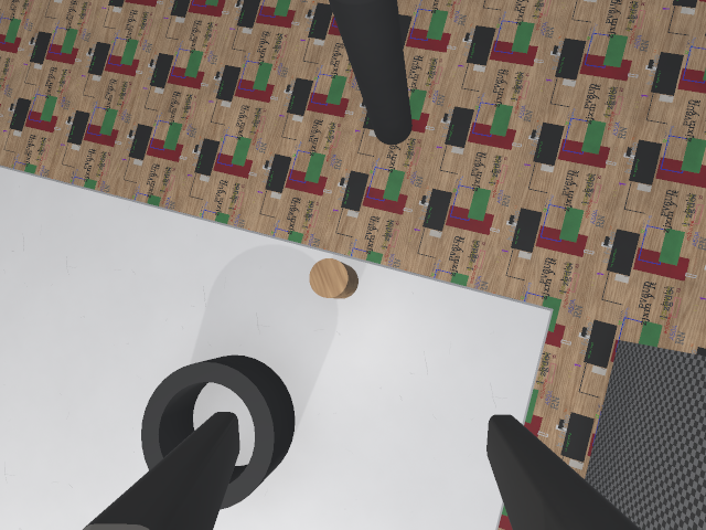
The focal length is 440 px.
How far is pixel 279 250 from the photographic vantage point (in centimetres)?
37.6

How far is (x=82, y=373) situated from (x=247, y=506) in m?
0.190

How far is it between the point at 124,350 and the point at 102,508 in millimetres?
136

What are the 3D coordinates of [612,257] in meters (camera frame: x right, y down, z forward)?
(0.541, -0.015, 0.923)

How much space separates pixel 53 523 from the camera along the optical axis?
1.285 ft

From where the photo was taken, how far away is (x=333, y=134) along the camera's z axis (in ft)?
3.472

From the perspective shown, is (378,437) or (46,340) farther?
(46,340)

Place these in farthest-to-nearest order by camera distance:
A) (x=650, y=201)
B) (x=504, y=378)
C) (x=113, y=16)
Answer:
(x=113, y=16) → (x=650, y=201) → (x=504, y=378)

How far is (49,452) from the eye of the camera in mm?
399

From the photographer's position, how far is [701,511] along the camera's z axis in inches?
21.54

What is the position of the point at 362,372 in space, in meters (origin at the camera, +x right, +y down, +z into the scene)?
(0.007, 0.086, 0.354)

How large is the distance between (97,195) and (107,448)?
0.748ft

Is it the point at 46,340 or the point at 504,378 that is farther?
the point at 46,340

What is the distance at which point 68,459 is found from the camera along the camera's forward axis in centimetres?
39.4

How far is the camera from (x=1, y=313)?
0.421 m

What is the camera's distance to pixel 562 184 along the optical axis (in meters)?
0.954

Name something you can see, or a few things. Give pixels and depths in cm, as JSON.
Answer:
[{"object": "cylinder", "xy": [333, 279], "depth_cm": 32.0}]

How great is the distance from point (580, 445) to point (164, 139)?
47.08 inches
